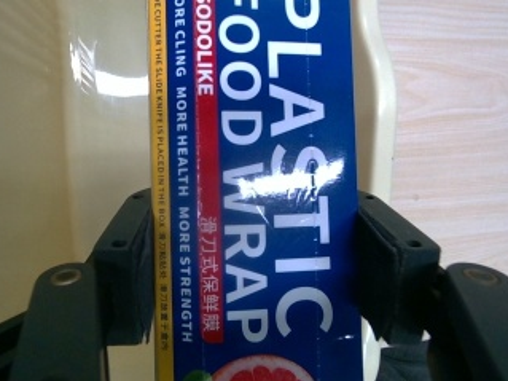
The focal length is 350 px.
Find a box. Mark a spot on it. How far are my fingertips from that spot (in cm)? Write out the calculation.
Where the fingertips would meet: at (244, 214), depth ≈ 11.4 cm
Box: at (250, 77), depth ≈ 8.7 cm
Ahead = object depth - fingertip depth = 8.7 - 11.4 = -2.7 cm
Right of the fingertips ≈ -0.1 cm
Down from the fingertips ≈ -3.6 cm
Straight-line distance = √(ahead² + right² + down²) = √((-2.7)² + (-0.1)² + (-3.6)²) = 4.5 cm
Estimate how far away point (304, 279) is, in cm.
8.6
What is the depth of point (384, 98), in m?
0.13
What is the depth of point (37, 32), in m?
0.20
